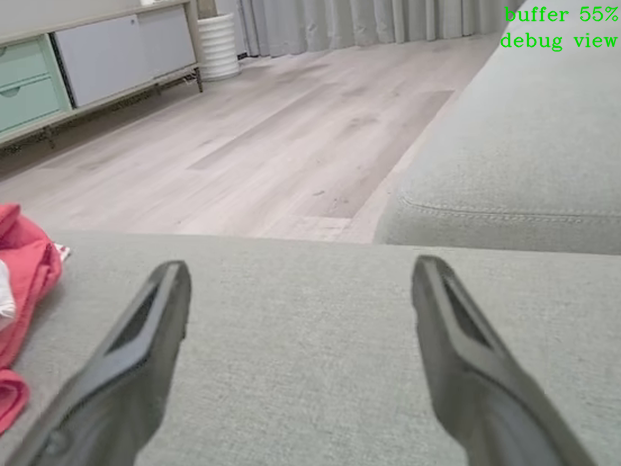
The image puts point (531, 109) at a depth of 65 cm.
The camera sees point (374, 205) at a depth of 135 cm.
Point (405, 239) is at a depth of 55 cm.
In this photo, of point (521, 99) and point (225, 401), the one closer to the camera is point (225, 401).
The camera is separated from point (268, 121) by 227 cm.
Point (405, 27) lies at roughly 352 cm from the camera.
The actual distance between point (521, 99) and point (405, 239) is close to 28 cm.
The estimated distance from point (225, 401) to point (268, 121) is 209 cm.
